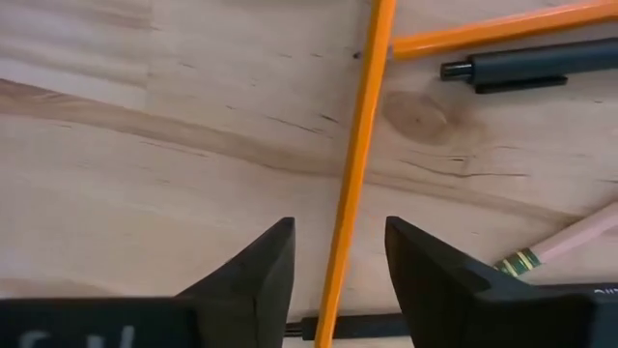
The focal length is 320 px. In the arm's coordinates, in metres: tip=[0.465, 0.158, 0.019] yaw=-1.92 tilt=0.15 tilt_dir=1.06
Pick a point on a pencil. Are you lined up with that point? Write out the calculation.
Pencil: at (361, 140)
Spot straight below the gripper: (347, 210)
Offset right in the image ≈ 0.004 m
Offset up in the image ≈ 0.028 m
Image right, in the arm's axes = (cos(yaw), sin(yaw)) = (cos(-1.92), sin(-1.92)) = (-0.342, -0.940)
Image up, in the arm's axes = (-sin(yaw), cos(yaw)) = (0.940, -0.342)
Move = offset right * image right + offset up * image up = 0.004 * (-0.342, -0.940) + 0.028 * (0.940, -0.342) = (0.025, -0.013) m
Target = tip + move = (0.465, 0.158) + (0.025, -0.013) = (0.490, 0.145) m
Distance to move = sqrt(0.025^2 + (-0.013)^2) = 0.028 m
Lined up (within 0.02 m)? 0.028 >= 0.02, so no
